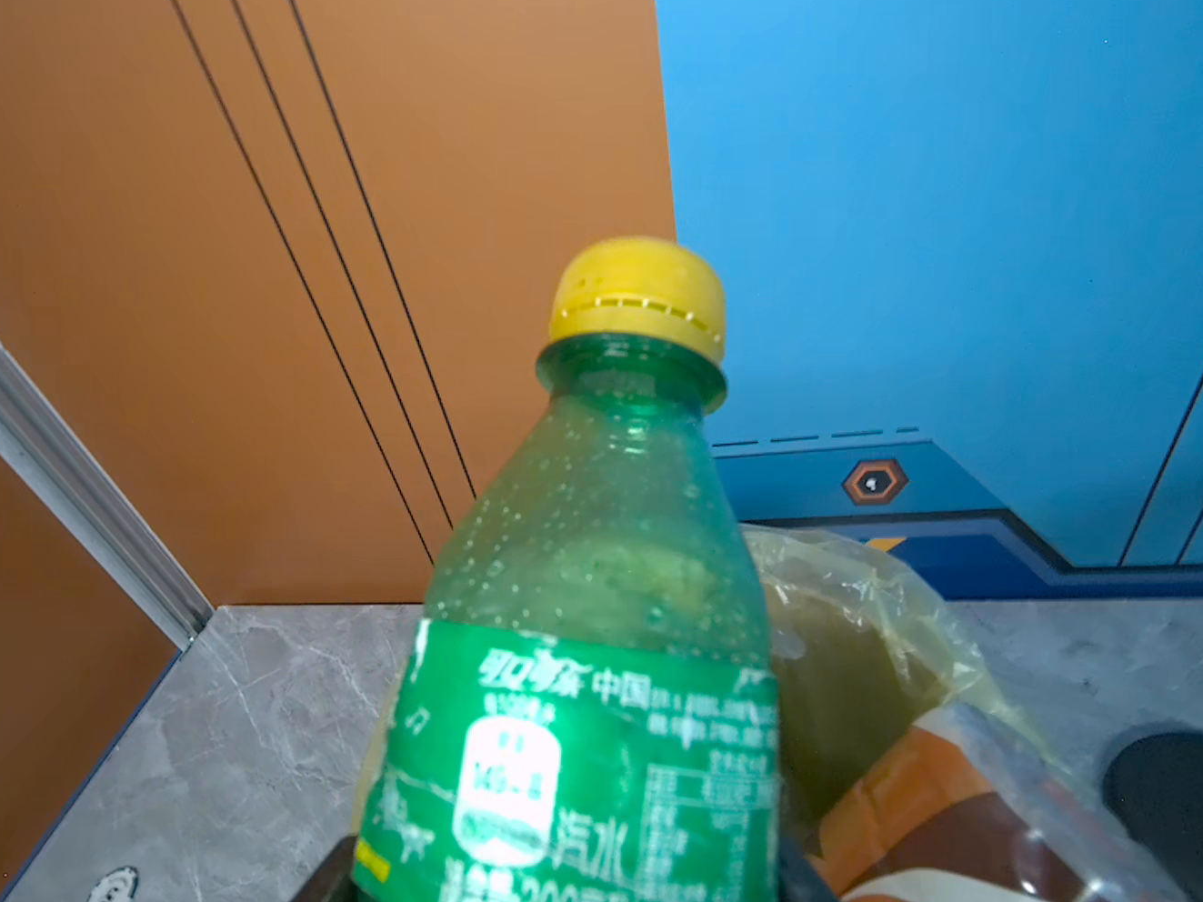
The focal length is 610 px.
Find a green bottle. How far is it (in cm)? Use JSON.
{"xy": [569, 847], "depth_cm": 6.5}
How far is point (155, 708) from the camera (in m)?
0.632
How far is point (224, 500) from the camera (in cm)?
63.0
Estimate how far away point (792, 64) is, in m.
0.332
